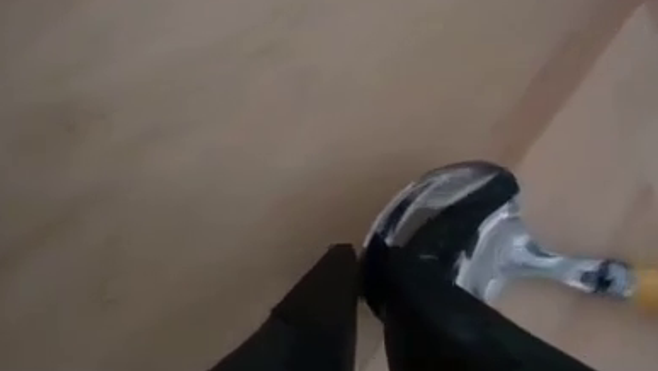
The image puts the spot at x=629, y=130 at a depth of 172 millimeters.
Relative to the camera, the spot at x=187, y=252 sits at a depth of 100 millimeters.
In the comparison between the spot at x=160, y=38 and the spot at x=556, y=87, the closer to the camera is the spot at x=160, y=38.
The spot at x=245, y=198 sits 106 millimeters from the camera.
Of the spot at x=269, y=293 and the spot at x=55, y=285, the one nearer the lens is the spot at x=55, y=285.
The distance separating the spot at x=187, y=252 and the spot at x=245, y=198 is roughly 15 millimeters.
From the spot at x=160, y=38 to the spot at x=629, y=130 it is 145 millimeters.
